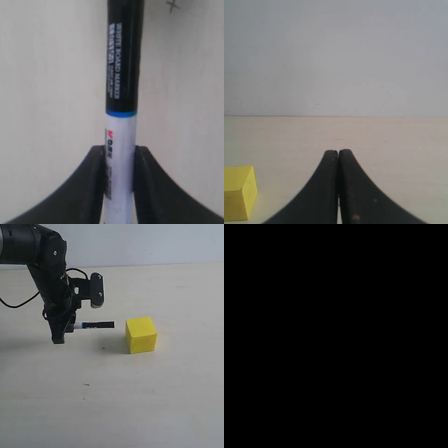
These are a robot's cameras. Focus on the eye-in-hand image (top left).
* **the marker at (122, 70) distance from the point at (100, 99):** 0.085 m.
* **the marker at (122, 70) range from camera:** 0.092 m.
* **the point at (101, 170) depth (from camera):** 0.097 m.
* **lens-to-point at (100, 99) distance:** 0.175 m.
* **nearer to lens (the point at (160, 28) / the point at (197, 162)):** The point at (160, 28).
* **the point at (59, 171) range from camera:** 0.209 m.
